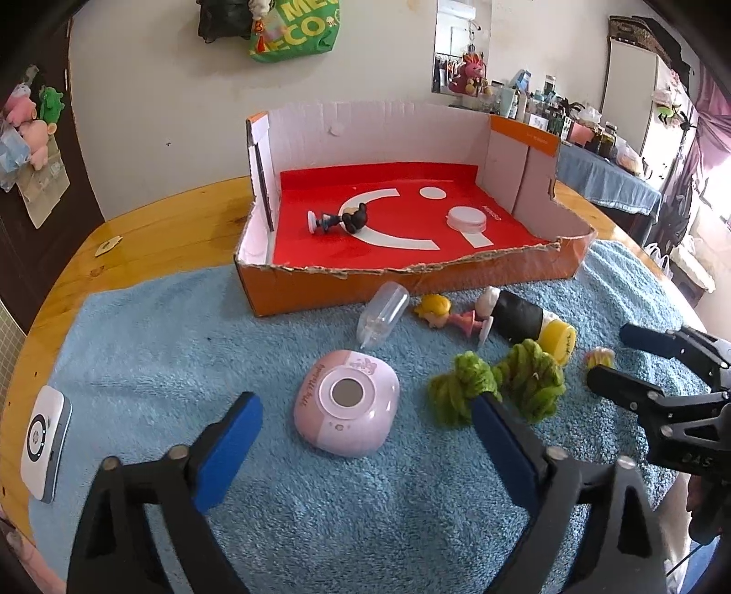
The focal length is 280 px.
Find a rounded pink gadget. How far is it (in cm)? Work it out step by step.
Position in the image: (346, 403)
Endpoints: (301, 387), (392, 419)
Apparent span = √((392 - 301)² + (419 - 387)²) = 96 px
Real span ≈ 4.4 cm
Distance = focal length · real span / apparent span = 280 · 4.4 / 96 = 12.8 cm
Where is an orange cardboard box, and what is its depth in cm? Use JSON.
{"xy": [514, 157], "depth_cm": 25.5}
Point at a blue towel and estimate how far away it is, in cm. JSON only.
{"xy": [153, 362], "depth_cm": 15.0}
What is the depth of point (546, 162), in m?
0.210
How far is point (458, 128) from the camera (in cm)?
27.9
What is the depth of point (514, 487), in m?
0.063
